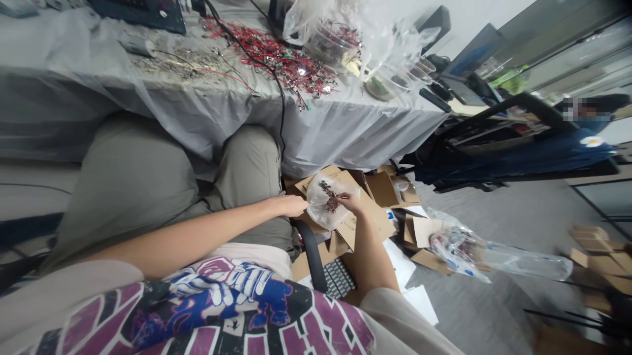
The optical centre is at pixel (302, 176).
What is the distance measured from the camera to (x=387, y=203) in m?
1.05

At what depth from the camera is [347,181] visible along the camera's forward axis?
863mm

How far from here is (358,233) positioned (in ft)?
1.58

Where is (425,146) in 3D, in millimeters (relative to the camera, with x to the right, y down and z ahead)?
(741, -243, 937)

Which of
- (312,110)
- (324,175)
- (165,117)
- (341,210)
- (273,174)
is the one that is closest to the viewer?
(165,117)

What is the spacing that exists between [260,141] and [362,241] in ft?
1.55

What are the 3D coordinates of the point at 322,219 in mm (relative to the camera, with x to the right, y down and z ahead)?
(87, 247, 680)

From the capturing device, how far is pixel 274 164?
0.46m

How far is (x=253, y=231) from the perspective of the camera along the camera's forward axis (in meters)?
0.34

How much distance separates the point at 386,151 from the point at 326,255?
77.4 centimetres

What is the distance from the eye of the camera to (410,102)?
0.53 meters

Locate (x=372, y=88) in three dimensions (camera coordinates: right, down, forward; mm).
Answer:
(203, -337, 452)

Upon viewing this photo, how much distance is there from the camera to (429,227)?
3.805 feet

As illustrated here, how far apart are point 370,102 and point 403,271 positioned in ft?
4.50

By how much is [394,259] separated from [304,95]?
1369mm

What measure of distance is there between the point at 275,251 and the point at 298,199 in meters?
0.17

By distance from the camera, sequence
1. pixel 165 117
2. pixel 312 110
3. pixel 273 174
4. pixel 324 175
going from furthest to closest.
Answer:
pixel 324 175, pixel 273 174, pixel 312 110, pixel 165 117

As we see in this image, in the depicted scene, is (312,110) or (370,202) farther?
(370,202)

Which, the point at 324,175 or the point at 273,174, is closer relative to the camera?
the point at 273,174

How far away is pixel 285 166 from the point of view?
2.450 feet

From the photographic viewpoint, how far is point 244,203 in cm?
36.1

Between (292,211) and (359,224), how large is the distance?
0.867 feet
